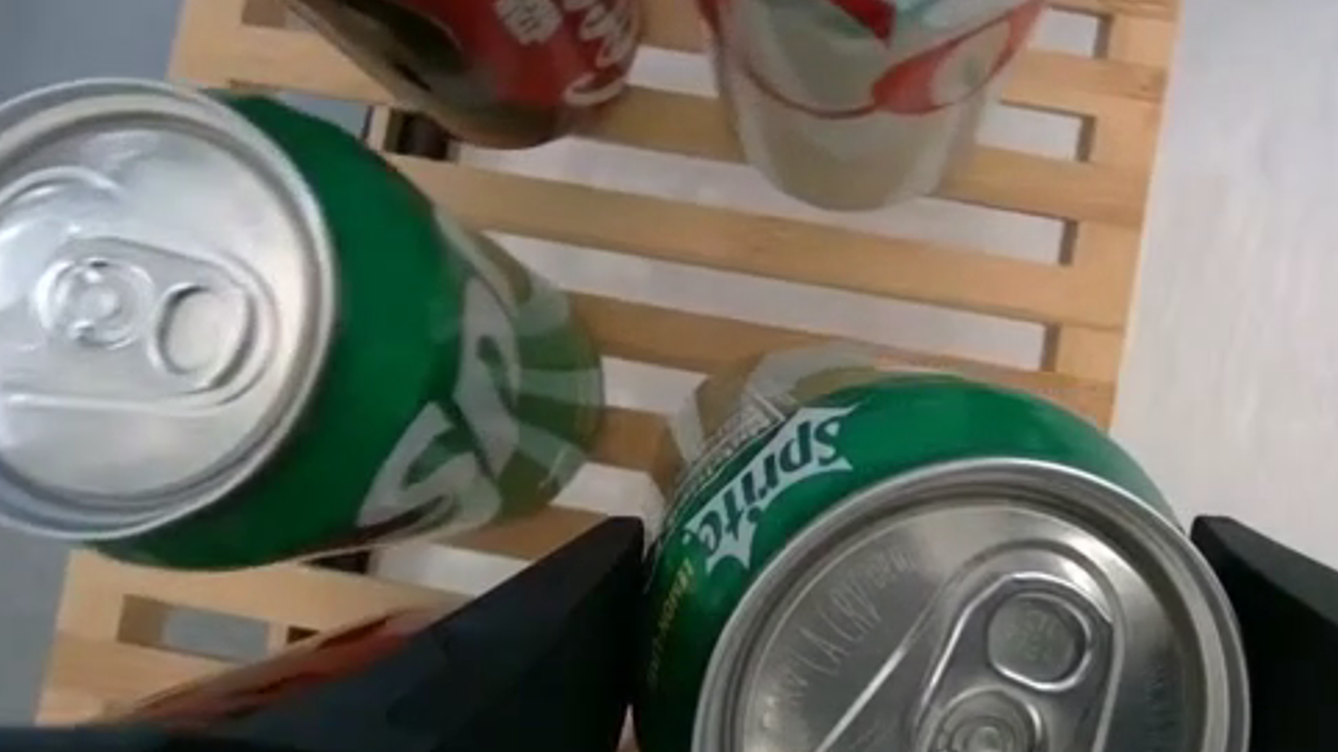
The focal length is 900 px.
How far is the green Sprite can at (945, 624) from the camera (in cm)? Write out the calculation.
Actual span ≈ 5.9 cm
Edge pixels: (645, 624), (1236, 624)
Span in pixels = 1236 − 645 = 591 px
Depth = focal length × actual span / span in pixels = 900 × 5.9 / 591 = 9.0 cm
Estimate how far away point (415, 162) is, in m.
0.230
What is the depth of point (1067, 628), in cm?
8.6
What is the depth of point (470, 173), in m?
0.228
